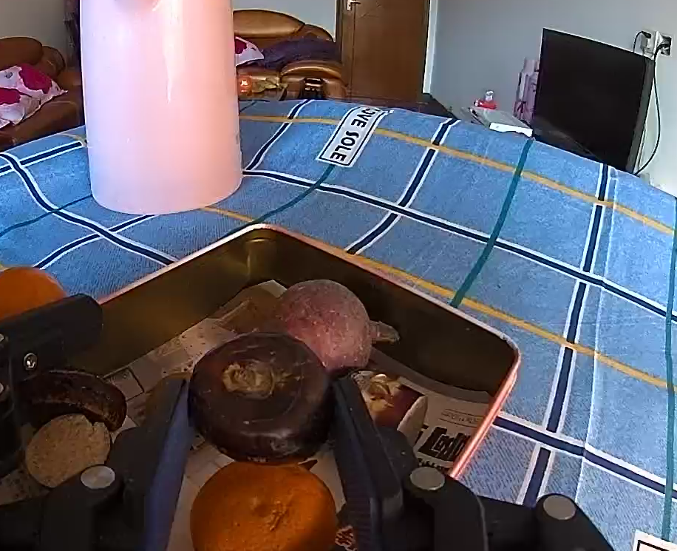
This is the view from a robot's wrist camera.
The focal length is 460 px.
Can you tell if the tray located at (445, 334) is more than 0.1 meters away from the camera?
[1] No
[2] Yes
2
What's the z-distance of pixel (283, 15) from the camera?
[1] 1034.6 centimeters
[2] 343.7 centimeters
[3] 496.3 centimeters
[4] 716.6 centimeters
2
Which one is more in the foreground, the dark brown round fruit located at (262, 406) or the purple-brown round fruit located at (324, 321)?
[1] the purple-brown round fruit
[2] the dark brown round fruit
2
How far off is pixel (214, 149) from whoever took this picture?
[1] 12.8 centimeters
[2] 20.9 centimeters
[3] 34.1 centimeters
3
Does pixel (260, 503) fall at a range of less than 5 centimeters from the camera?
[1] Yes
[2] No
2
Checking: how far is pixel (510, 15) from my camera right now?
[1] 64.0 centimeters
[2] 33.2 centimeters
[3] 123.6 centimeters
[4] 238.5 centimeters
4
